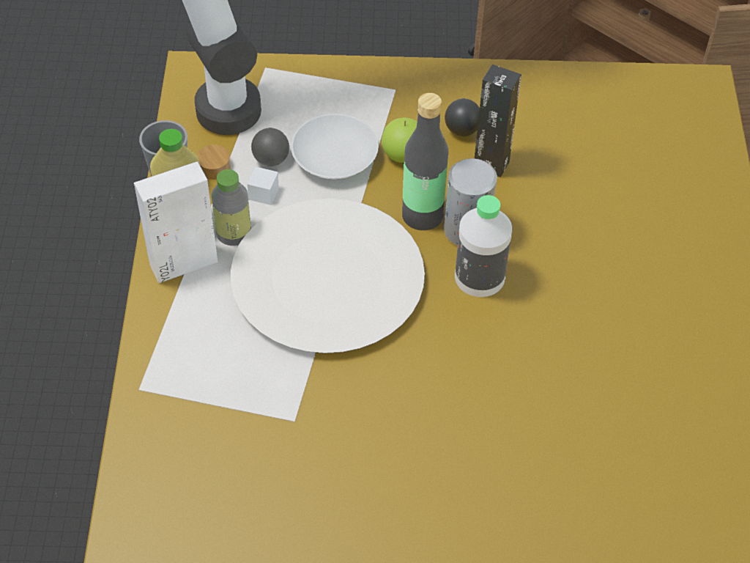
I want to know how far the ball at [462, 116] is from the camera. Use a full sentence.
From the lens, the ball at [462, 116] is about 201 cm away.

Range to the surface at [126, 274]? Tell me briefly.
The camera depth at the surface at [126, 274] is 301 cm.

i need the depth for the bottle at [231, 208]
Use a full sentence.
The distance from the camera to the bottle at [231, 208] is 185 cm.

